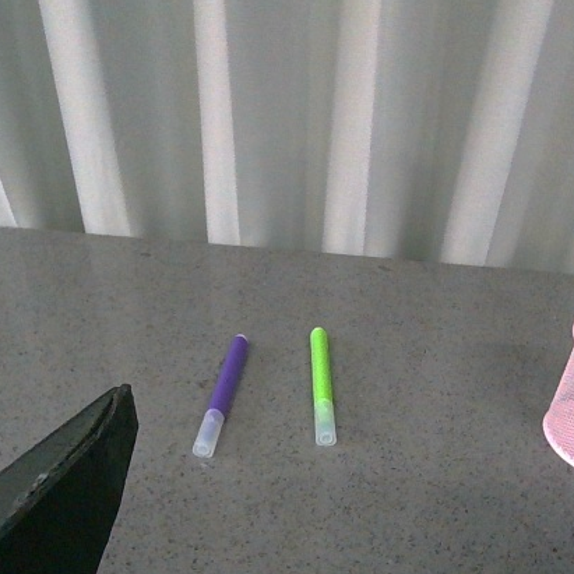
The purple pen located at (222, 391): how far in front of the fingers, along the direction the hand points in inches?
10.8 inches
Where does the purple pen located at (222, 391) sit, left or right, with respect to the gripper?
left
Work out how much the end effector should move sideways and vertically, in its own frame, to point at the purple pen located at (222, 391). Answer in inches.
3.0 inches left and 8.9 inches down
